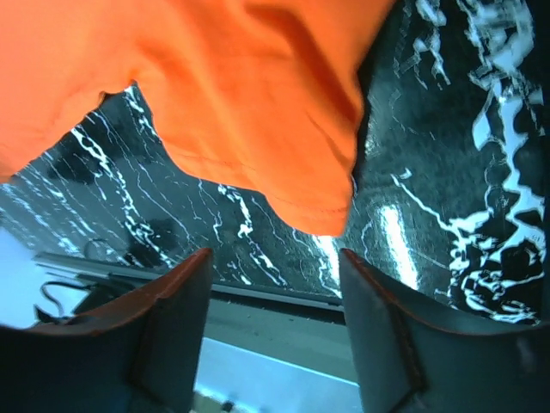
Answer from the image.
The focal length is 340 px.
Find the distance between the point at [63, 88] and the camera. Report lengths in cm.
25.3
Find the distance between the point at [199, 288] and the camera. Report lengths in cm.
12.0
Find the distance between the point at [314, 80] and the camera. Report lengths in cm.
14.4
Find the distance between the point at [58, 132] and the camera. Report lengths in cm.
30.1
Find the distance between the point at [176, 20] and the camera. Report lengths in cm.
15.7
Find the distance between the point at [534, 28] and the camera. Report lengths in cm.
11.3
